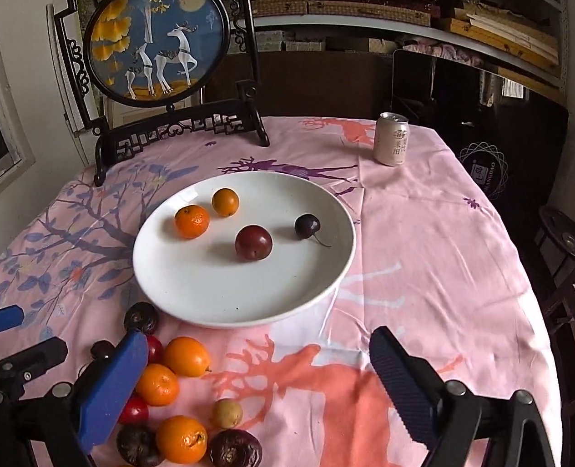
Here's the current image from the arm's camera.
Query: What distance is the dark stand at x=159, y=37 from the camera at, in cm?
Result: Around 41.7 cm.
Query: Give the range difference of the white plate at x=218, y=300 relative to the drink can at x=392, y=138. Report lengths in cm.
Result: Around -18.3 cm.
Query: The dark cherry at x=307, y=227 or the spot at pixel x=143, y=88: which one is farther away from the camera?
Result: The spot at pixel x=143, y=88.
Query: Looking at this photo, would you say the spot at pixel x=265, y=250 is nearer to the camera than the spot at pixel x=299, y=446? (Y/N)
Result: N.
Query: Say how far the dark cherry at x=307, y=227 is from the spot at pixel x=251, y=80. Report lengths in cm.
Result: Around 39.8 cm.
